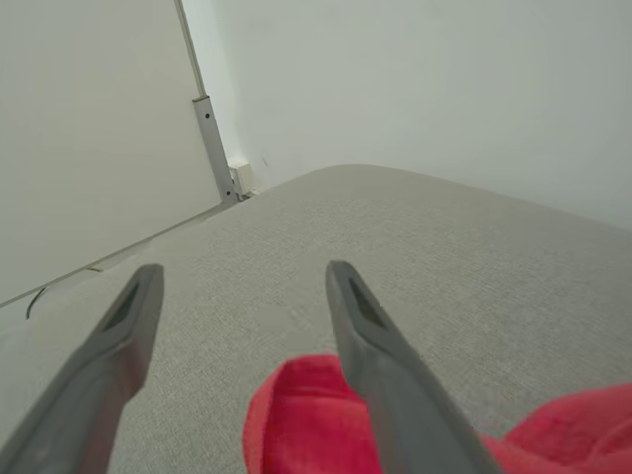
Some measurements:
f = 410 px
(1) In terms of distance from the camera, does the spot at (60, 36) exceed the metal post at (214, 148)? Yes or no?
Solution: no
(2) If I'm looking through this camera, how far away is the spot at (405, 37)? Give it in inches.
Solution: Approximately 24.8 in.
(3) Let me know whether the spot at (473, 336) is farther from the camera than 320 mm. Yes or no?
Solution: no
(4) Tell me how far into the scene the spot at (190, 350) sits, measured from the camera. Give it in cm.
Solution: Somewhere near 30.1 cm.
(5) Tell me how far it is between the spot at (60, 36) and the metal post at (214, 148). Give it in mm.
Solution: Around 403 mm, point to point.
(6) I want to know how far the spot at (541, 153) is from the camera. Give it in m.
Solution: It's about 0.548 m away.
